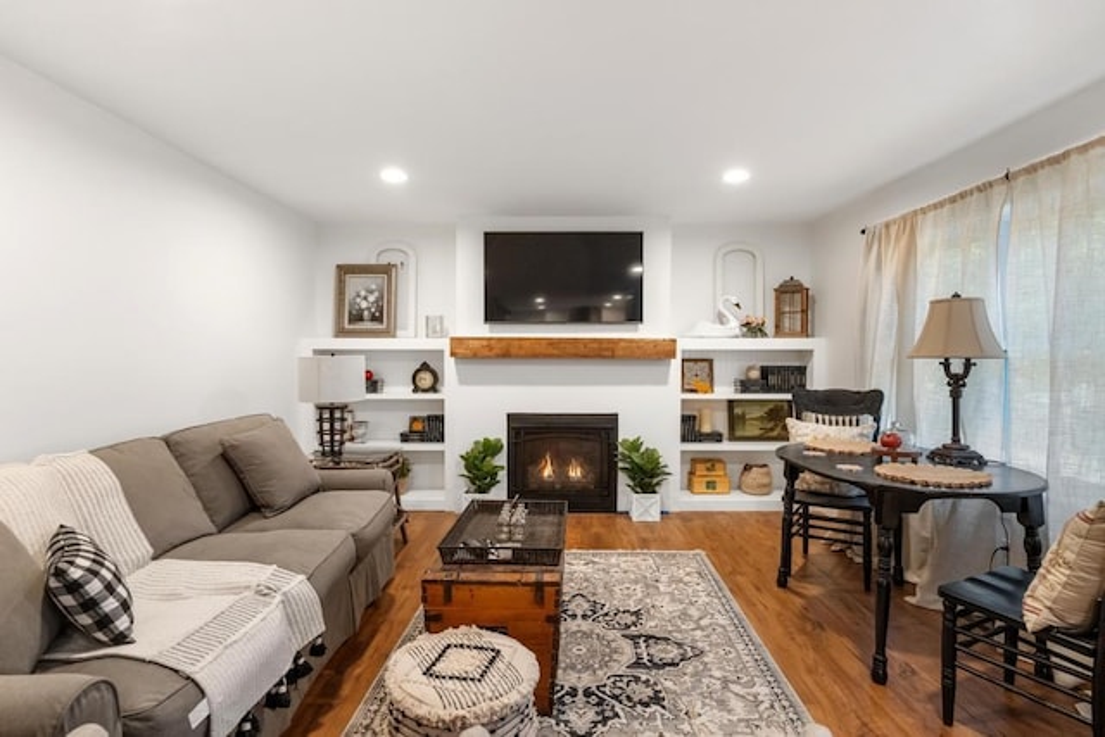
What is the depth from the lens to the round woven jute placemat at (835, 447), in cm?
287.5
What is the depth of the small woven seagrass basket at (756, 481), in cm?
464.8
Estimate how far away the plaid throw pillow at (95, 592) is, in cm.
149.6
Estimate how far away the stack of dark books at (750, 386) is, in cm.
465.6
